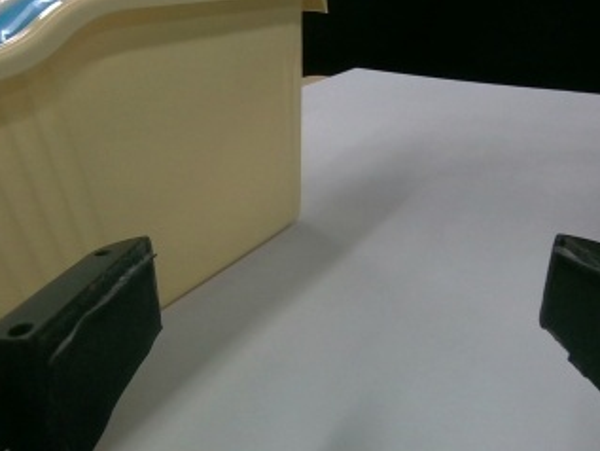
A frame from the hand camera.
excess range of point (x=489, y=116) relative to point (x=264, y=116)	26.4 centimeters
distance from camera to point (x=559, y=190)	33.3 centimeters
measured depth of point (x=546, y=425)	16.4 centimeters
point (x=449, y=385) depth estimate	18.2 centimeters
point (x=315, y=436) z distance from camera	16.5 centimeters
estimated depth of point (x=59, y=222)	16.5 centimeters
